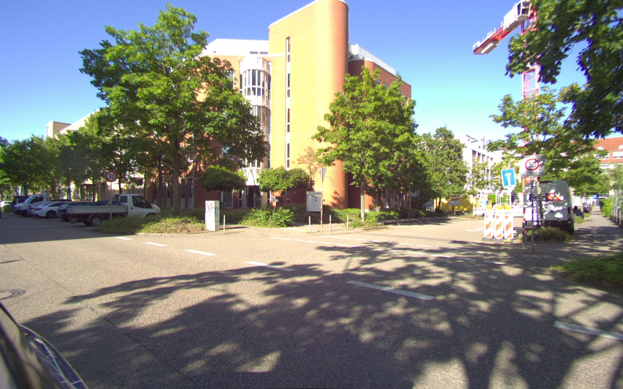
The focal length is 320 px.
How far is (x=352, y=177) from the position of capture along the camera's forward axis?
34.0m

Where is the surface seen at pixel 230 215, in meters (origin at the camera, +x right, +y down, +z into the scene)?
(-5.03, 1.42, 21.37)

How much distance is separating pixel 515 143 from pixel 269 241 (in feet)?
39.5

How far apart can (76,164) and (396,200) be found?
34750mm

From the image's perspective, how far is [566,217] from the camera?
15.5 meters

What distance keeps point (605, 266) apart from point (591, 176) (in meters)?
30.5

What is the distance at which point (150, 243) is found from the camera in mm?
11010

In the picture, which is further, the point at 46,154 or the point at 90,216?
the point at 46,154

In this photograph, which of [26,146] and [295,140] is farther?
[26,146]

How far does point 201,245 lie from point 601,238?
15.8 meters

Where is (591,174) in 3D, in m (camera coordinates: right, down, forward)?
(25.91, -1.63, 29.46)

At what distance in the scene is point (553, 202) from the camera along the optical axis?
1589cm

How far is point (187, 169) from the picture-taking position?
102 feet

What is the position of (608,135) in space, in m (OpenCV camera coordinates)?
(8.58, -1.61, 9.21)

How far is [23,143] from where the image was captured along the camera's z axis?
150 ft

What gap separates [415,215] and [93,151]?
32.9m

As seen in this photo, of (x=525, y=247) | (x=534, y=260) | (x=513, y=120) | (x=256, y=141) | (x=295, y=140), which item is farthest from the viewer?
(x=295, y=140)

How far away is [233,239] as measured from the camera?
12662 millimetres

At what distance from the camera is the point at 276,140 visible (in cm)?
3322

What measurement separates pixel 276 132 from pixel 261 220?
52.8 ft

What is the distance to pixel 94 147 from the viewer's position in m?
32.8

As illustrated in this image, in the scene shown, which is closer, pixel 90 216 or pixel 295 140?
pixel 90 216

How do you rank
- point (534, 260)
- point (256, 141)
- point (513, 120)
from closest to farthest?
1. point (534, 260)
2. point (513, 120)
3. point (256, 141)
